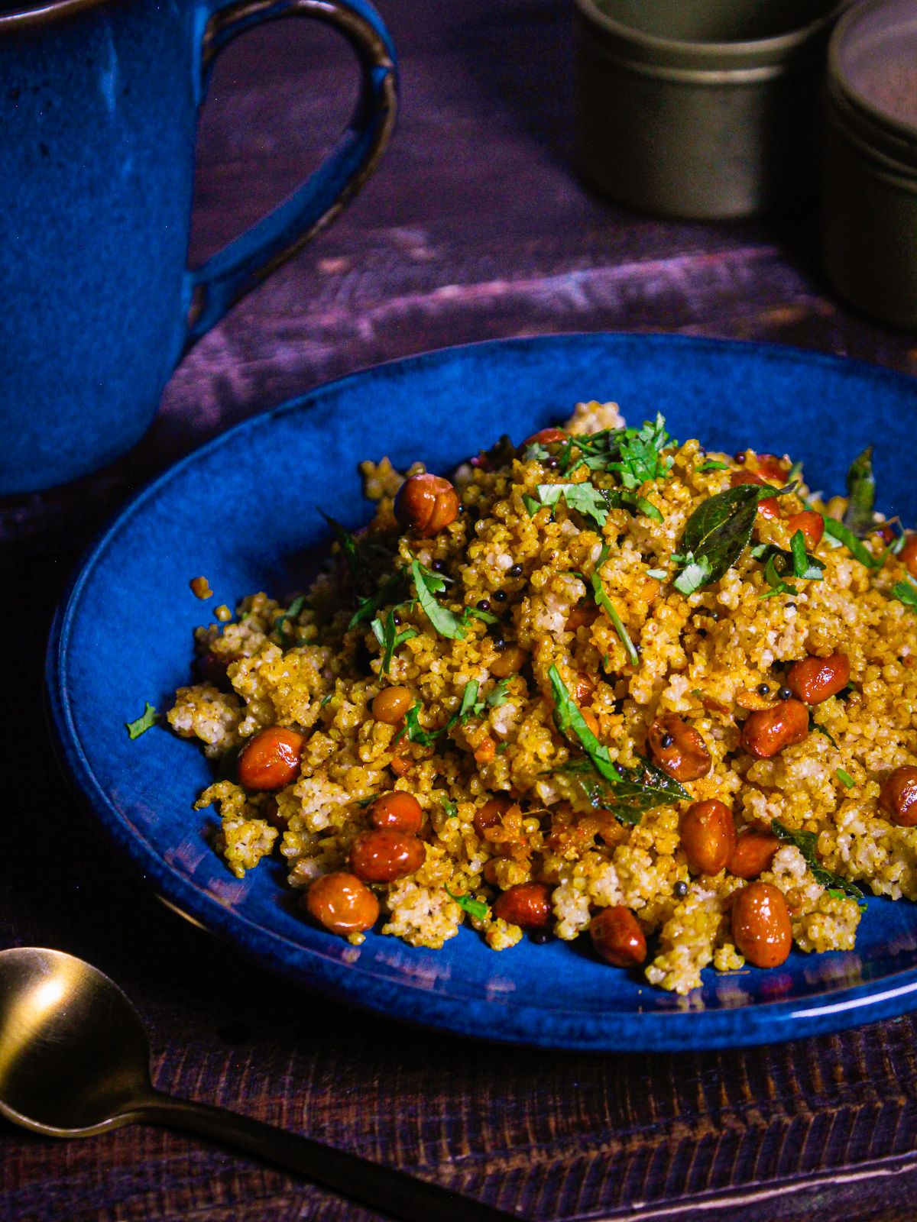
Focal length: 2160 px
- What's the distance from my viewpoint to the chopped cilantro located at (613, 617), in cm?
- Roughly 36.9 centimeters from the viewpoint.
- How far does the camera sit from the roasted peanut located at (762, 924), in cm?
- Maybe 35.0 centimeters.
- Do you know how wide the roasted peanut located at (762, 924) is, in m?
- Somewhere near 0.009 meters.
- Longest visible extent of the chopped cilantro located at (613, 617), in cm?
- I make the chopped cilantro located at (613, 617) about 1.7 centimeters.
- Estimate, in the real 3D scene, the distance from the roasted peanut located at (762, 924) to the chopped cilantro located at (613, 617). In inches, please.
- The distance is about 2.3 inches.
